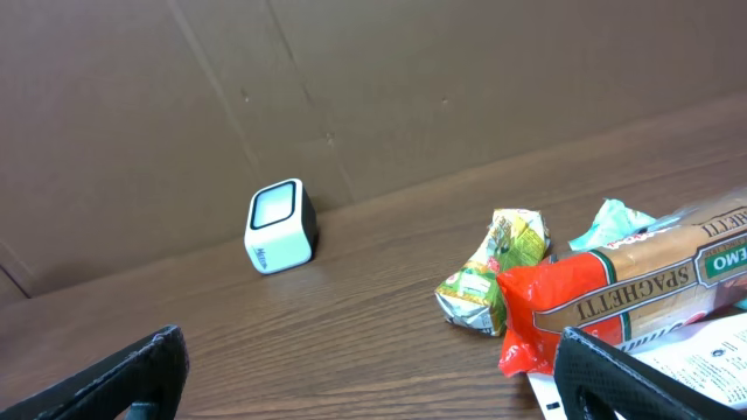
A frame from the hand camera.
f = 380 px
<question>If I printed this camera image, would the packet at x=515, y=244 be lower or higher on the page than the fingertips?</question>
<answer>The packet at x=515, y=244 is higher in the camera image.</answer>
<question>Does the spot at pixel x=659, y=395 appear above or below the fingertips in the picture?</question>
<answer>In the picture, the spot at pixel x=659, y=395 is below the fingertips.</answer>
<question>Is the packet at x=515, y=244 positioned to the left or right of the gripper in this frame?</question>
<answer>Right, judging by the image.</answer>
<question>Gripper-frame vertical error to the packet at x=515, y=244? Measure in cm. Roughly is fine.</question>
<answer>The gripper should go 10 cm down.</answer>
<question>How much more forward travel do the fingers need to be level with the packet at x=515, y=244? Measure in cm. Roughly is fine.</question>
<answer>About 23 cm along the axis.</answer>
